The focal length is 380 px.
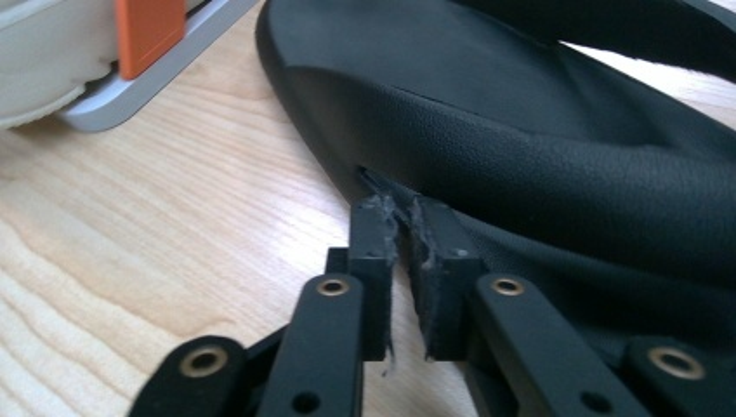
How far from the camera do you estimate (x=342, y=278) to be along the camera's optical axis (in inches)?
2.81

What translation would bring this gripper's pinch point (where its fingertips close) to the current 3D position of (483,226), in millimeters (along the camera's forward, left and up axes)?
(1, -26, 1)

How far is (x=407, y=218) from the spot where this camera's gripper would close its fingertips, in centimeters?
1.2

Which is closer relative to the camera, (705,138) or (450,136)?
(450,136)

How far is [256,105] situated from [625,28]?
0.525ft

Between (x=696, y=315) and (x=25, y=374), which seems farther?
(x=25, y=374)

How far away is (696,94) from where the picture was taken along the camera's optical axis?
157 millimetres

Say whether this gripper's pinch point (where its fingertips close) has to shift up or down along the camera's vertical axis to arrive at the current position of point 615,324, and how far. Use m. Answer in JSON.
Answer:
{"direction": "down", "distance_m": 0.022}

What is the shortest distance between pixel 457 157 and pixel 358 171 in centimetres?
4.0

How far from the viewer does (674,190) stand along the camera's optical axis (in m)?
0.070

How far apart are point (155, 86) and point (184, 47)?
26 mm

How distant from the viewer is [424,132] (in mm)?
90

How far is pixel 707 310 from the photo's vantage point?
89 mm

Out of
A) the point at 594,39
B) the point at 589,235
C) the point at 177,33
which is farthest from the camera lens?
the point at 177,33

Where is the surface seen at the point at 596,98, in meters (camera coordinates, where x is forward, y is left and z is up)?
(0.148, -0.091, 0.043)

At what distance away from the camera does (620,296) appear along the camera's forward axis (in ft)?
0.308

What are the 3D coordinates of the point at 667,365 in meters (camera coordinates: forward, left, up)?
(0.054, -0.044, -0.023)

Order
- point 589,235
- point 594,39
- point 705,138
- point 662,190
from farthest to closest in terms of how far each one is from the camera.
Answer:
point 594,39 > point 705,138 > point 589,235 > point 662,190

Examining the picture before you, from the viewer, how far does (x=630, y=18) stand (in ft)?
0.465

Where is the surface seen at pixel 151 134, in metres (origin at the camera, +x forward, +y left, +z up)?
(0.180, 0.103, 0.035)

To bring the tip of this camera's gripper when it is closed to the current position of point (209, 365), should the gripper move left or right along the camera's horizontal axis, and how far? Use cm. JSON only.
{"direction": "left", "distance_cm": 3.3}

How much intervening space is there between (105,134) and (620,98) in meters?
0.230

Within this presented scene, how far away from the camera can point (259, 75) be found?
192mm

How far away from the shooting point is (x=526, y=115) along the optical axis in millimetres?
147

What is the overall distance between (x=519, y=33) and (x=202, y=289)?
17.6 cm

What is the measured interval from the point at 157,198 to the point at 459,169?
0.133 m

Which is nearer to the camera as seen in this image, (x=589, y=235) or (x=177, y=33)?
(x=589, y=235)
